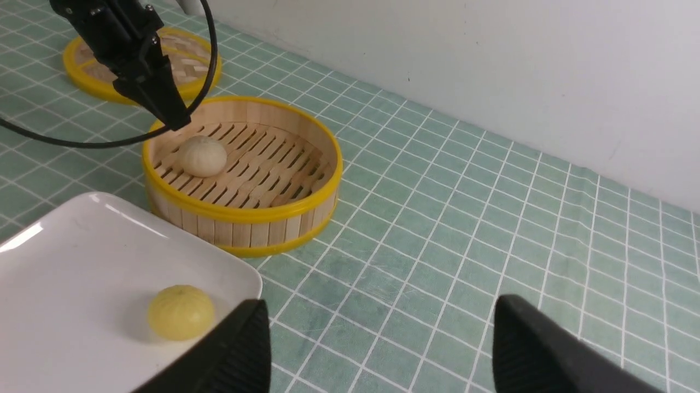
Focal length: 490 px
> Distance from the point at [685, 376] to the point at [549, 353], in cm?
56.7 centimeters.
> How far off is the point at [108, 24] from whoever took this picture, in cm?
41.3 centimeters.
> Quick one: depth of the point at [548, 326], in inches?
3.9 inches.
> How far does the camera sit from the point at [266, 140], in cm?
66.4 centimeters.
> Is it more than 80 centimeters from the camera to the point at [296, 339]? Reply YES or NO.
NO.
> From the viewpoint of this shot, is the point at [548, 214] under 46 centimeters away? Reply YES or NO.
NO.
